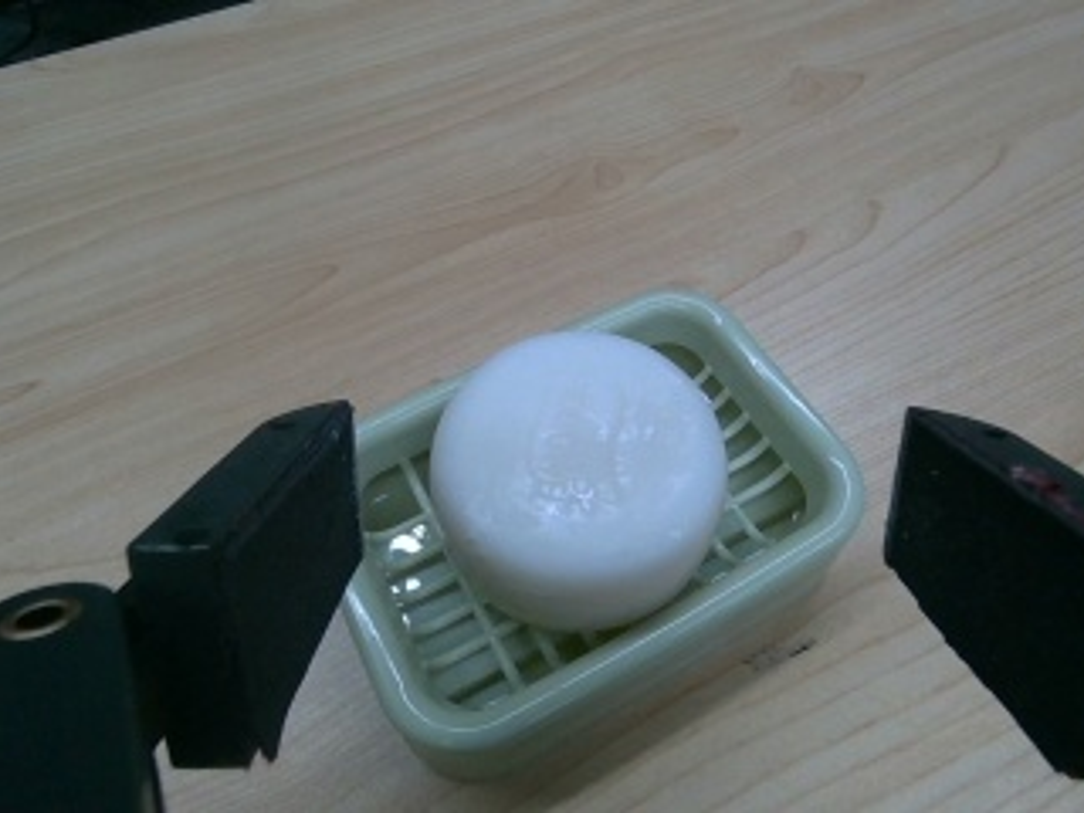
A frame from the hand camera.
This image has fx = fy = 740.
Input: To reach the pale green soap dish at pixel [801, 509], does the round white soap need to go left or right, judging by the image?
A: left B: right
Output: B
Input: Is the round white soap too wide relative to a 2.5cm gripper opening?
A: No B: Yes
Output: B
